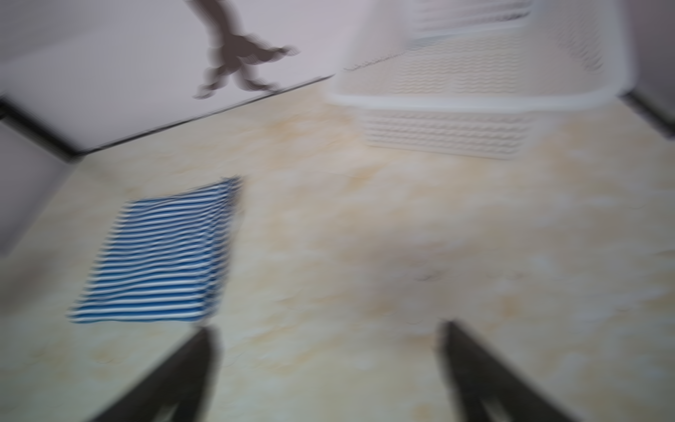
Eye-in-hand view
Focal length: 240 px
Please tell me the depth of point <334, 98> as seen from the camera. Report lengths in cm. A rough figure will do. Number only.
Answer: 27
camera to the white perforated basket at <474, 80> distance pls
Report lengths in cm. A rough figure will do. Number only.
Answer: 36
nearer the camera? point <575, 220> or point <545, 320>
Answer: point <545, 320>
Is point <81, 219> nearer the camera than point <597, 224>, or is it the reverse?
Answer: point <597, 224>
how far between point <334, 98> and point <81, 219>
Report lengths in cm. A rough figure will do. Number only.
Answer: 59
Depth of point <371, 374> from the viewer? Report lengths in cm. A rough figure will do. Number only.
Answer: 21
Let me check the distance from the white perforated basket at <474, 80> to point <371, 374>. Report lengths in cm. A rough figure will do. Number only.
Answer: 40
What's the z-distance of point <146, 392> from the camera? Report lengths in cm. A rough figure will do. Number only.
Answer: 6
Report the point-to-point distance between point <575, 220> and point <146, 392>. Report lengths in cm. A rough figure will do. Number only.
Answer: 33
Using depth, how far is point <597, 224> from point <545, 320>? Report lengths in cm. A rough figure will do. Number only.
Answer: 10
